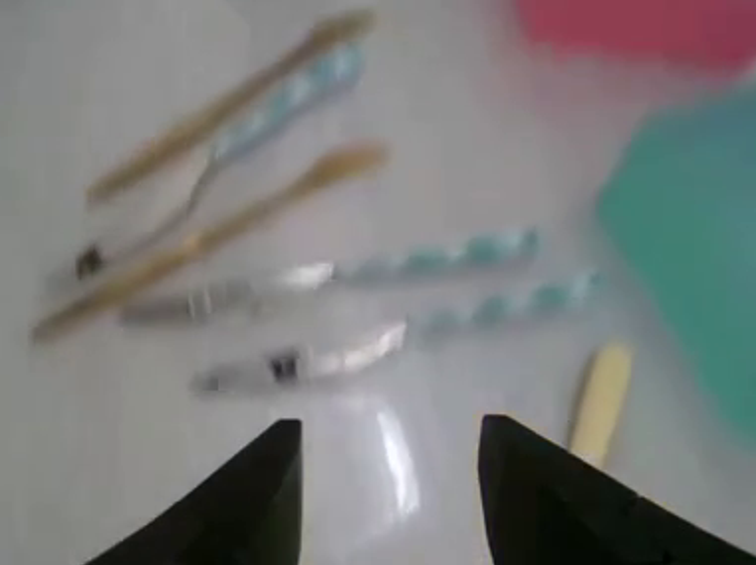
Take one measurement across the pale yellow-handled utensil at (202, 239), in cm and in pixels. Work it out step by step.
Physical span ≈ 22.0 cm
Opposite edges: (34, 327), (381, 146)
Span in pixels = √((381 − 34)² + (327 − 146)²) = 391 px
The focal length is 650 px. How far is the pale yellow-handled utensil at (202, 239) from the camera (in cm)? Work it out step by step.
Depth = focal length × physical span ÷ span in pixels = 650 × 22.0 ÷ 391 = 36.6 cm
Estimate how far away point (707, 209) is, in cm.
40.3
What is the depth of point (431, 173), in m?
0.386
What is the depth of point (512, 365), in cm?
35.2
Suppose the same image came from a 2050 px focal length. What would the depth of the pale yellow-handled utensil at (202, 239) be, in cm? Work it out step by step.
Depth = focal length × physical span ÷ span in pixels = 2050 × 22.0 ÷ 391 = 115.3 cm
